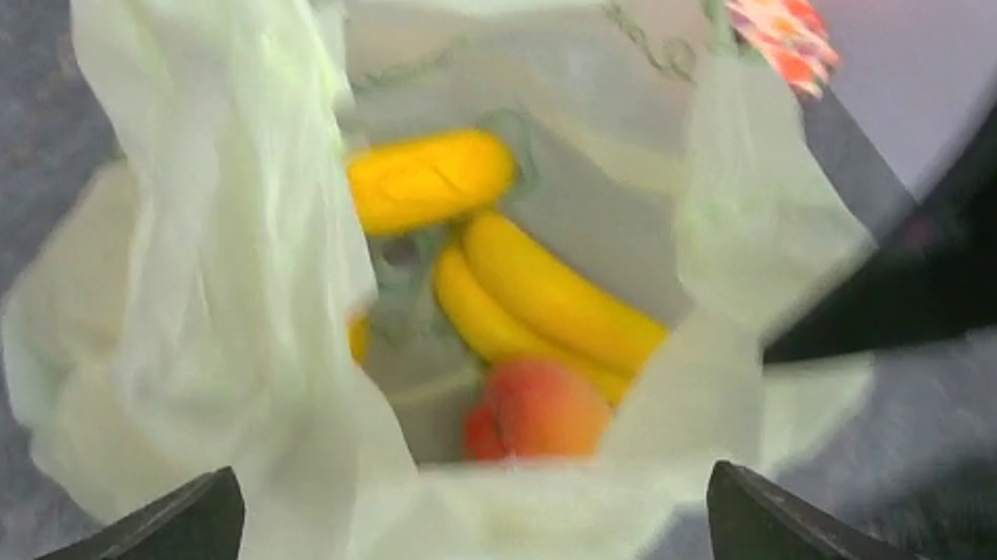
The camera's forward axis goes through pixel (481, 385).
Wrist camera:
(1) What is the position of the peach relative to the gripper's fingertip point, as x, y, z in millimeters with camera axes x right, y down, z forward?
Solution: (31, -7, 251)
